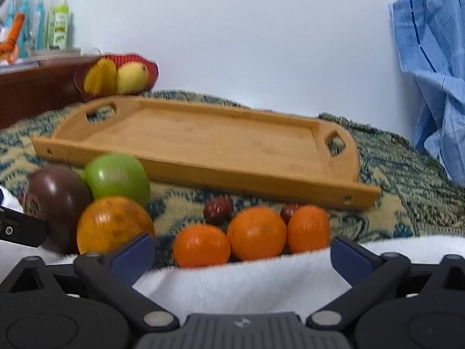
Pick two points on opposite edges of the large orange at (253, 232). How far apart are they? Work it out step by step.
Actual span ≈ 4.0 cm
Edges: (228, 236), (286, 229)
Apparent span = √((286 − 228)² + (236 − 229)²) = 58 px
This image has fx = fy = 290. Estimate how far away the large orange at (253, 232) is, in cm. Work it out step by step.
Depth = focal length × actual span / apparent span = 290 × 4.0 / 58 = 20.0 cm
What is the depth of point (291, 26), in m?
0.75
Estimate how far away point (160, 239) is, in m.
0.21
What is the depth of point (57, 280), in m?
0.07
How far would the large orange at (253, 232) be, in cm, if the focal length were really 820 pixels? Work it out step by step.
Depth = focal length × actual span / apparent span = 820 × 4.0 / 58 = 56.6 cm
